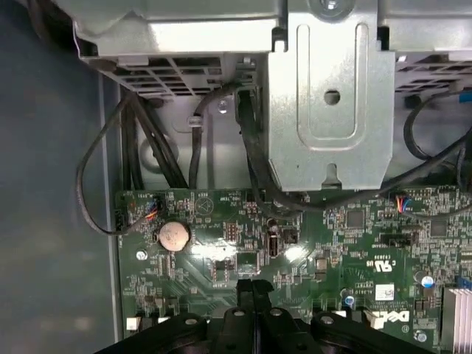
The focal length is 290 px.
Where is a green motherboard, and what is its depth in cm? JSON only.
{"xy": [358, 254], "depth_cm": 20.1}
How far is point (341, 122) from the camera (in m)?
0.111
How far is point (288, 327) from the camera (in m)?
0.099
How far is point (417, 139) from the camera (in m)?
0.207
